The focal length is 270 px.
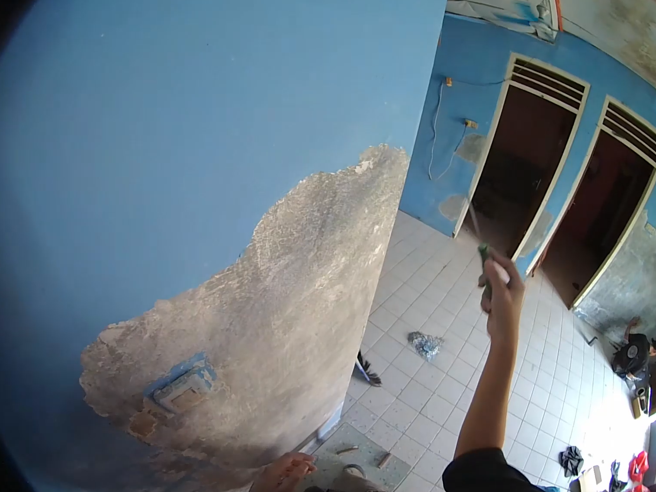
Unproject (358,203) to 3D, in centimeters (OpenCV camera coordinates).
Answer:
(4.8, -6.8, 42.1)

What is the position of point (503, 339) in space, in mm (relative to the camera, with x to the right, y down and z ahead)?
(236, 131, 291)

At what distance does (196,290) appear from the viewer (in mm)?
265

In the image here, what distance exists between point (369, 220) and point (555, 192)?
9.163 ft

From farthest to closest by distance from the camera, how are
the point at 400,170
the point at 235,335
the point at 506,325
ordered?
the point at 400,170 → the point at 235,335 → the point at 506,325

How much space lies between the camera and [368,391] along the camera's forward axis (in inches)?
65.47

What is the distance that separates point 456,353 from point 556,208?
1865mm

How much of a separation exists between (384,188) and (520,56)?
284.3 centimetres

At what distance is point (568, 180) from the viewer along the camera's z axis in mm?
1805

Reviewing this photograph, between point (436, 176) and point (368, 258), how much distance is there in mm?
2728

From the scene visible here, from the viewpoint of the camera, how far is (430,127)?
108.83 inches

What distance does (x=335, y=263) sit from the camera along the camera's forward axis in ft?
1.53

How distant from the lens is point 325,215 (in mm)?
374

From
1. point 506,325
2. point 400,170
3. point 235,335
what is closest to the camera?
point 506,325

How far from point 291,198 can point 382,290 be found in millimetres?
2247

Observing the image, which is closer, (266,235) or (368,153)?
(266,235)

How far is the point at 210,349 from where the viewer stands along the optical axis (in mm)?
324

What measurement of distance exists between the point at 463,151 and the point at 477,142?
0.673 ft

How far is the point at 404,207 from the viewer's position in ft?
11.12

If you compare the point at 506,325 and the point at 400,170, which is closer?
the point at 506,325

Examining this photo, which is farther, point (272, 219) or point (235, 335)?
point (235, 335)

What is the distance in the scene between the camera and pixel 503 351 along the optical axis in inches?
11.29

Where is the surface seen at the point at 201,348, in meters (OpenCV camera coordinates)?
(-0.173, 0.134, 0.311)
